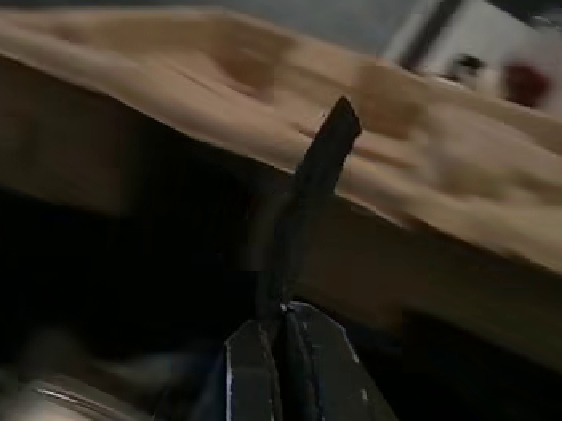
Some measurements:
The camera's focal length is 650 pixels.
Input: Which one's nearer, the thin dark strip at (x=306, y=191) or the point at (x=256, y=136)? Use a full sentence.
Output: Depth-wise, of the thin dark strip at (x=306, y=191) and the point at (x=256, y=136), the nearer is the thin dark strip at (x=306, y=191).
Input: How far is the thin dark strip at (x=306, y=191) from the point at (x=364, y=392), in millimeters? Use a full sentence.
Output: The distance separating the thin dark strip at (x=306, y=191) and the point at (x=364, y=392) is roughly 50 mm.
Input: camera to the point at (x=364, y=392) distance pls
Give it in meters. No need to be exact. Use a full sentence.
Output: The point at (x=364, y=392) is at a depth of 0.08 m.
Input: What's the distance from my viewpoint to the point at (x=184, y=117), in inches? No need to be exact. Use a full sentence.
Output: The point at (x=184, y=117) sits 6 in from the camera.
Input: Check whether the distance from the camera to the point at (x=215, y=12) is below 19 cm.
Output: No
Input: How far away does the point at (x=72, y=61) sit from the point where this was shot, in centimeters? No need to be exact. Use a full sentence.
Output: Looking through the camera, the point at (x=72, y=61) is about 17 cm away.
